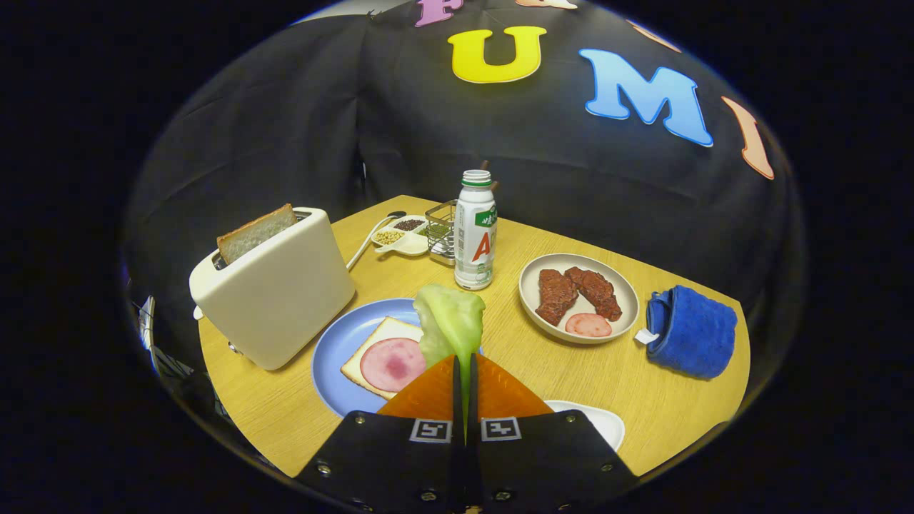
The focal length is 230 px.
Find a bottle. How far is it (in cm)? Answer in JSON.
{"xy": [474, 211], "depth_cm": 30.2}
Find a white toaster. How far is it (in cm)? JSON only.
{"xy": [271, 298], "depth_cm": 19.7}
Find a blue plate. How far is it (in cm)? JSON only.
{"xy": [347, 398], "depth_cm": 18.9}
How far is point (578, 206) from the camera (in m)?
0.53
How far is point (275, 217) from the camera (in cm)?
21.2
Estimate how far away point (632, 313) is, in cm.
27.3
